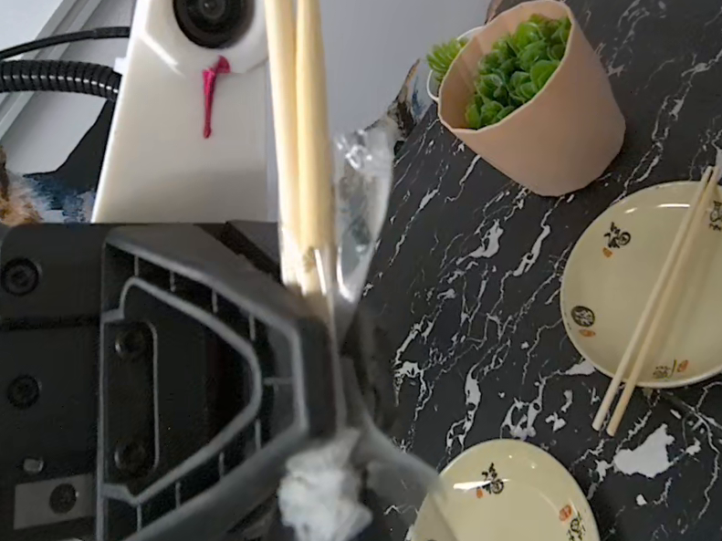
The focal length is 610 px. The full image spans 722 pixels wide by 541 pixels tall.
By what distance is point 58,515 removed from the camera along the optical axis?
144 mm

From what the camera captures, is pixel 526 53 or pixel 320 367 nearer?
pixel 320 367

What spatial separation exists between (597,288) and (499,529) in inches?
7.08

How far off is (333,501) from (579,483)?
411 mm

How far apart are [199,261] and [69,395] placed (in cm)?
5.3

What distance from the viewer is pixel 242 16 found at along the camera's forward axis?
0.15 m

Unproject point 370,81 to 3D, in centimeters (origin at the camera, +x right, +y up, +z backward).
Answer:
(1.0, 23.9, -79.8)

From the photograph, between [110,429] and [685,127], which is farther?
[685,127]

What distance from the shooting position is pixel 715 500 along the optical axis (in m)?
0.39

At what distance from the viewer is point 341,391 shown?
0.08m

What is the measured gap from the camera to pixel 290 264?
0.304 ft

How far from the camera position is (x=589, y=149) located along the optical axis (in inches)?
20.25

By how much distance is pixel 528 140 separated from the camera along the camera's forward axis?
49.3 cm

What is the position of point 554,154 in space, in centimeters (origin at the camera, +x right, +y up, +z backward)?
(16.0, 9.2, -50.9)

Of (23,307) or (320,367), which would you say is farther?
(23,307)

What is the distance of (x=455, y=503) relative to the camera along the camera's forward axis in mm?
502

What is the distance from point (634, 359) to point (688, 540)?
101 millimetres

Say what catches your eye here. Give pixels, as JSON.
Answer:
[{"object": "clear packaging", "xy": [322, 483]}, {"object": "sticks", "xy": [283, 40]}]
